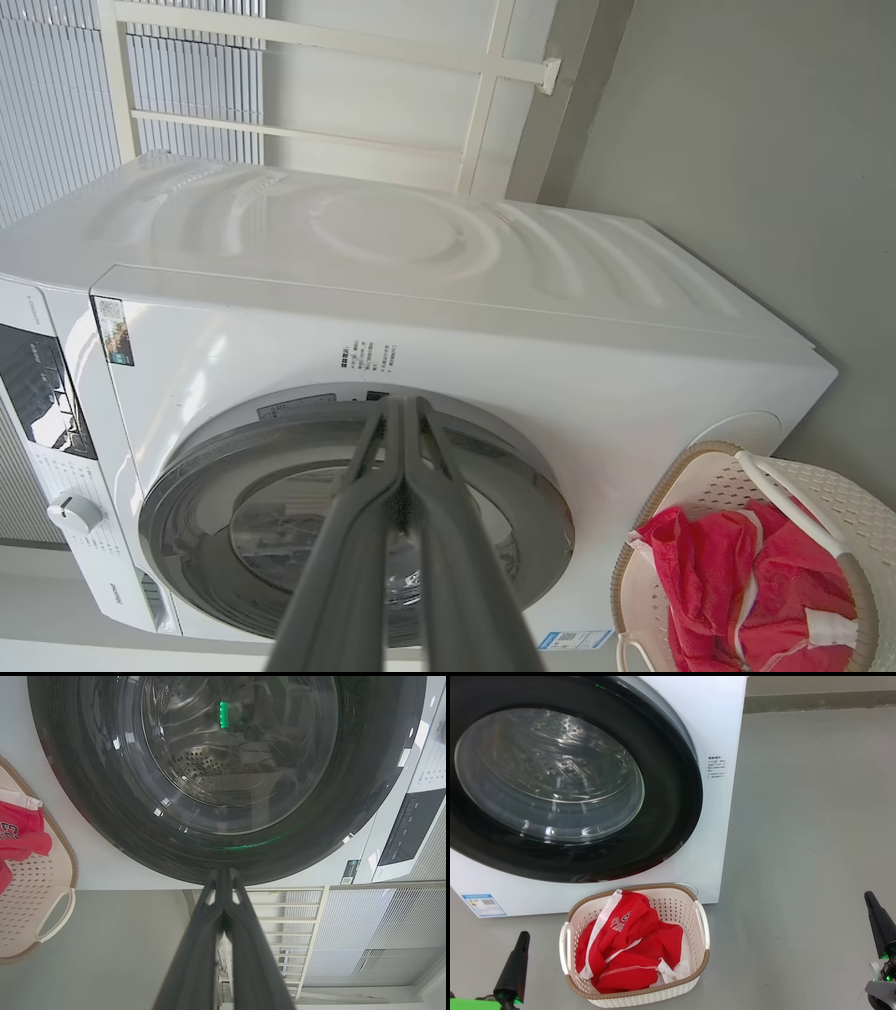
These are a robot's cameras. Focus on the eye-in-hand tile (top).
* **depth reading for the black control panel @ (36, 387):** 14.9 inches
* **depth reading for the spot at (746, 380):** 18.0 inches
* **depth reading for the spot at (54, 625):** 61.6 inches
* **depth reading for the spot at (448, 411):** 16.1 inches
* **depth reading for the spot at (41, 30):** 35.7 inches
